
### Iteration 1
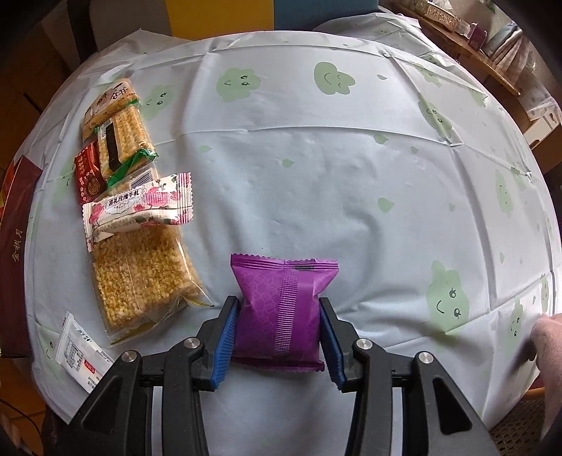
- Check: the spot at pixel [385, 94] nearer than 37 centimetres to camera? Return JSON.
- {"value": true}
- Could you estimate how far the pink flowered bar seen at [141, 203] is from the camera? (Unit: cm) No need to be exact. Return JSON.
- {"value_cm": 10}

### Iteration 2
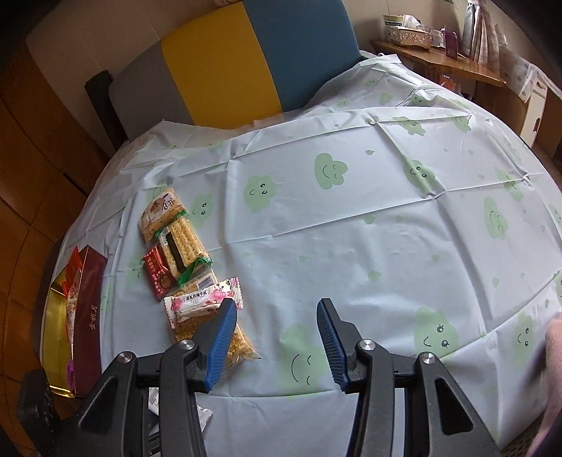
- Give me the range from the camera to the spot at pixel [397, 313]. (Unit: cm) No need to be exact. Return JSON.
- {"value_cm": 16}
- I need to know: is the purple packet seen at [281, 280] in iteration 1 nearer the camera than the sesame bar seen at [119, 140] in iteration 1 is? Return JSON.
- {"value": true}
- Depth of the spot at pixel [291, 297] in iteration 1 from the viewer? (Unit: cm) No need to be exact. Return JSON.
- {"value_cm": 10}
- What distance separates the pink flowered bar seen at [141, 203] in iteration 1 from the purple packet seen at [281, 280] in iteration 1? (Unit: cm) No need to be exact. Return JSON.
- {"value_cm": 9}
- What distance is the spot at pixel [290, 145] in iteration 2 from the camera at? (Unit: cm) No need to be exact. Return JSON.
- {"value_cm": 31}
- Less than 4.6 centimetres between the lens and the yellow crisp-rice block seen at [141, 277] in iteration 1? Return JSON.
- {"value": false}
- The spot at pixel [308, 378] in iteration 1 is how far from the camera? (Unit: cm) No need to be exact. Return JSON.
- {"value_cm": 11}
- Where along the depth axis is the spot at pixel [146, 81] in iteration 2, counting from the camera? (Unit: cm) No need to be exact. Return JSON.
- {"value_cm": 60}
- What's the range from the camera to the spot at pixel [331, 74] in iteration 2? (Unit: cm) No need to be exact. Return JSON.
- {"value_cm": 61}
